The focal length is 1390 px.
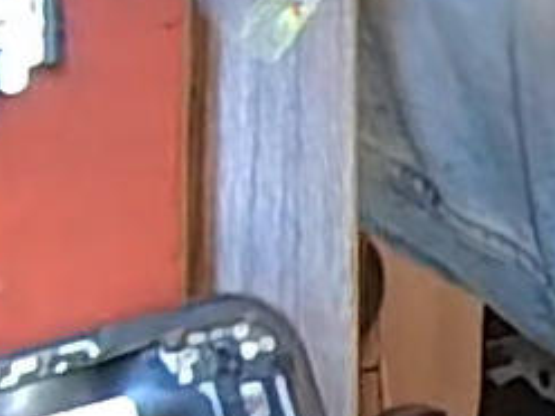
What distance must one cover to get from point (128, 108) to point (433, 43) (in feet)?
0.93

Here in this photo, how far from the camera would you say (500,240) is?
47.3 centimetres

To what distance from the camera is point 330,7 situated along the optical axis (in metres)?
0.25

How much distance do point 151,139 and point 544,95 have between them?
0.27 meters

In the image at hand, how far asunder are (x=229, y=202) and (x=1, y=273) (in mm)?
57

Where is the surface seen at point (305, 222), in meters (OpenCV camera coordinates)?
(0.005, 0.002, 0.238)

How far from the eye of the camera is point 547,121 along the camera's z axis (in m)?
0.45

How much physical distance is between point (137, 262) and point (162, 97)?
0.082 ft

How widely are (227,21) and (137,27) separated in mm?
46

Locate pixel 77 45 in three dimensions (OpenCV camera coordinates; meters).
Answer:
(-0.029, -0.024, 0.200)

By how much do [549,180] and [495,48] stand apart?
0.05m

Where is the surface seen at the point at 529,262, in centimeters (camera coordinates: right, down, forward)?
(8.4, 1.8, 46.7)

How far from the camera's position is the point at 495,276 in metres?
0.49

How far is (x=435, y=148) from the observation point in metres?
0.48

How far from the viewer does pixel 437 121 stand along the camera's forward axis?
1.562 ft

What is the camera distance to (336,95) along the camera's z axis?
0.801ft

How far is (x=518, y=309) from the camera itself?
488 millimetres

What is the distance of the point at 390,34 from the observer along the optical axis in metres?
0.48
